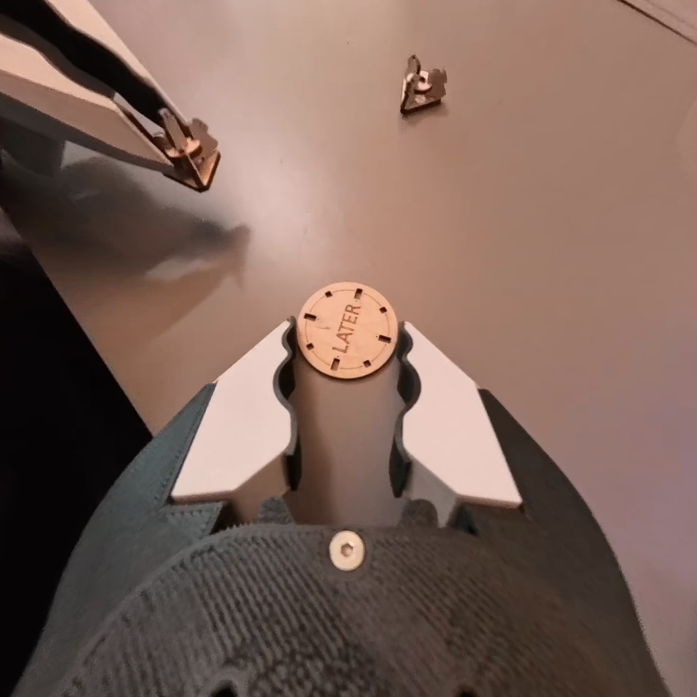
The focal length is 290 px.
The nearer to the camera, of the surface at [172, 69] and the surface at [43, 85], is the surface at [43, 85].
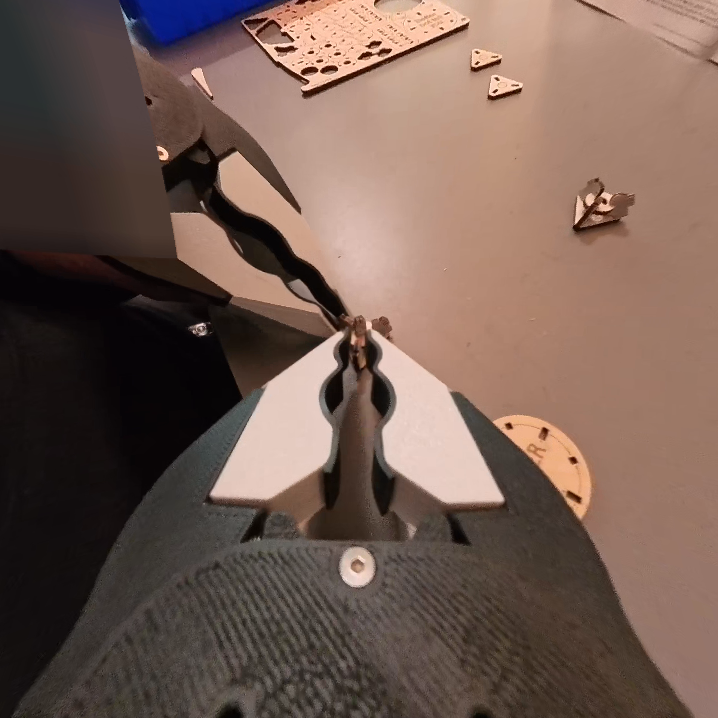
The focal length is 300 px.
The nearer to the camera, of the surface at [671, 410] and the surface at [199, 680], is the surface at [199, 680].
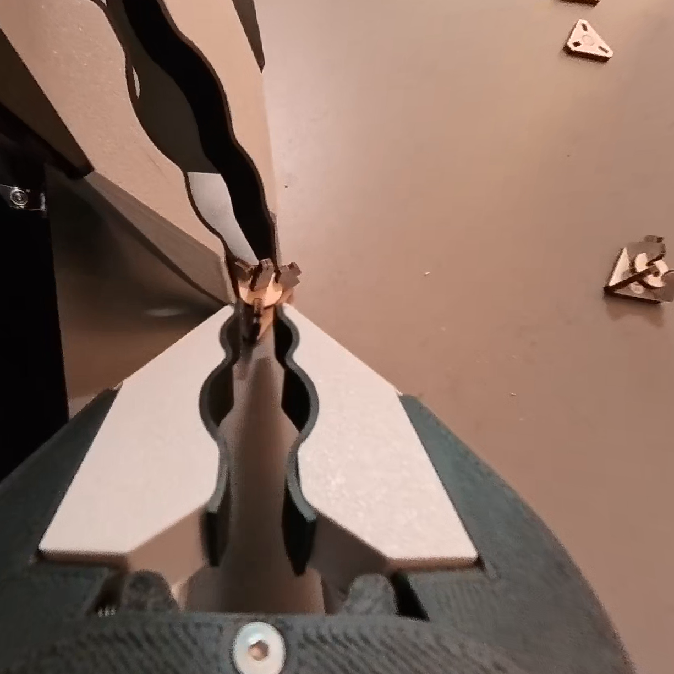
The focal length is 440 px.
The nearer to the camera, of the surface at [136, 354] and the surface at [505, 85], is the surface at [136, 354].
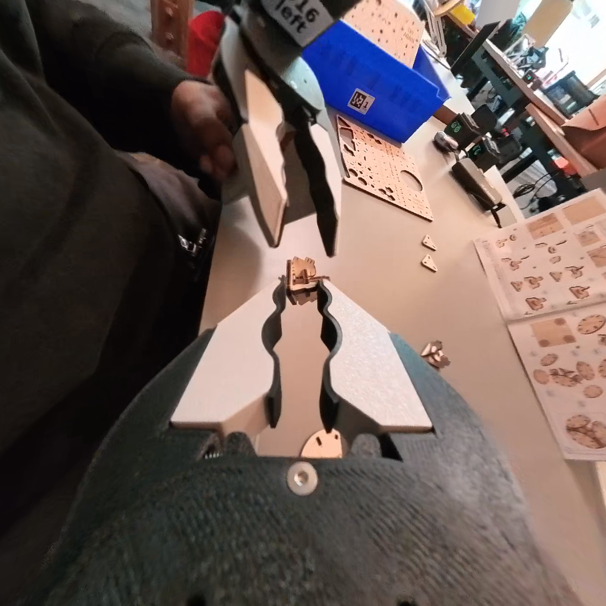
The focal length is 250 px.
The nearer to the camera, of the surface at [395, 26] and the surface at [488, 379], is the surface at [488, 379].
